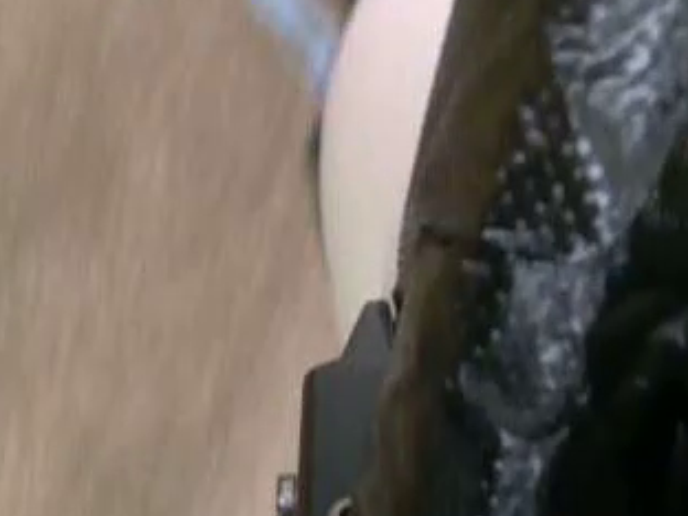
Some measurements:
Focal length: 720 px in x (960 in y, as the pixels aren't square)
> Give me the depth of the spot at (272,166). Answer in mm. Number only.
468
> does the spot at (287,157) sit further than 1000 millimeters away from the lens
no
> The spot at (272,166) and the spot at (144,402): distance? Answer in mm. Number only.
143
